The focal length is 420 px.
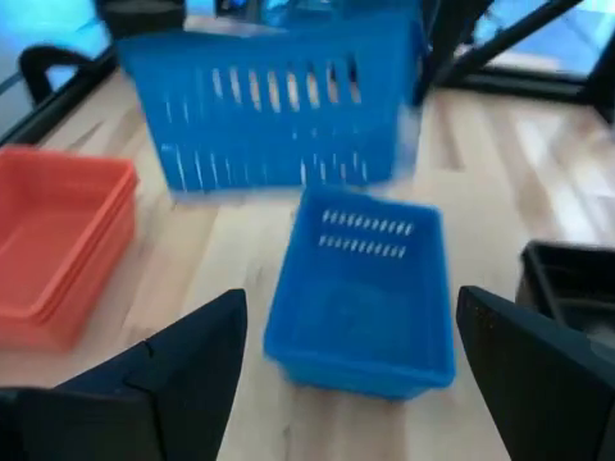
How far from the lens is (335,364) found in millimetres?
235

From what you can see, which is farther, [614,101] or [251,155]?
[614,101]

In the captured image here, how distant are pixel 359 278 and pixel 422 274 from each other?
0.05 metres

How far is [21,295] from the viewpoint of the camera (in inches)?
12.55

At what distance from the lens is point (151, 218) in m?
0.40

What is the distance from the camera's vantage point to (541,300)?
28.9cm

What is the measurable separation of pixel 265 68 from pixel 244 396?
0.704 ft

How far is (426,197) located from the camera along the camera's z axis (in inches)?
17.75

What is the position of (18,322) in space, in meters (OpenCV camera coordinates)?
(-0.168, 0.053, 0.242)

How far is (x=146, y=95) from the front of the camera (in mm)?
177

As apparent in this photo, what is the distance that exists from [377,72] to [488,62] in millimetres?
623

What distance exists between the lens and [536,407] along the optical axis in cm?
7.4

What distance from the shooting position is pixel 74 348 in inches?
11.79

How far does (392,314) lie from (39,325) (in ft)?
0.81

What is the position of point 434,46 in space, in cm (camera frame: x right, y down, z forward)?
(5.5, -7.9, 17.8)

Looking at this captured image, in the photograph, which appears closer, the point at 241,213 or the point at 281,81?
the point at 281,81

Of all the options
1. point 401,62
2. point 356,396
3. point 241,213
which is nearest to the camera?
point 401,62
